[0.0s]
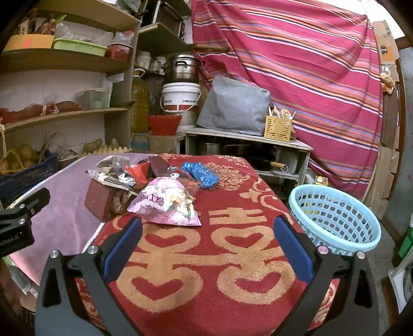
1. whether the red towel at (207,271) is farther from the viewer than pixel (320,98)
No.
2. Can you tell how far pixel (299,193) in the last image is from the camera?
0.339 m.
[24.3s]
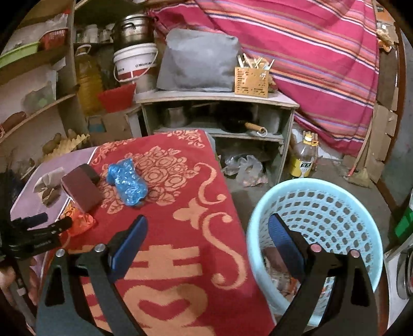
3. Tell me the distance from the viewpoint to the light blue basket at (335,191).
0.229 m.
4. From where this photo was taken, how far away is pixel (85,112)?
0.665 m.
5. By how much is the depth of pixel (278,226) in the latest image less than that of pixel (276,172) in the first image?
0.794 m.
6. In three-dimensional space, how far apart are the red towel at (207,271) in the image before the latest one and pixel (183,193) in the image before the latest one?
0.122 m.
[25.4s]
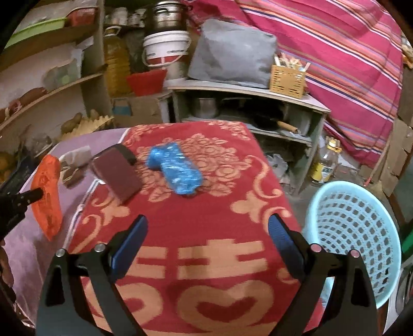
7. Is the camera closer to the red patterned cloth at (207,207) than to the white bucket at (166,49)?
Yes.
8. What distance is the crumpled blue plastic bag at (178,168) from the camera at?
0.237 m.
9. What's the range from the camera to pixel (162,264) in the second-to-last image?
0.164 m.
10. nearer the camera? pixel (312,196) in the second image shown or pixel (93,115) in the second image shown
Pixel (312,196) in the second image shown.
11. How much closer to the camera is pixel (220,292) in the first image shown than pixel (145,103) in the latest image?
0.524 m.
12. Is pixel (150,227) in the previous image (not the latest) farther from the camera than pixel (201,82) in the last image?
No.
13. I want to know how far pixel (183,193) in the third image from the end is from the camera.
0.242 m.
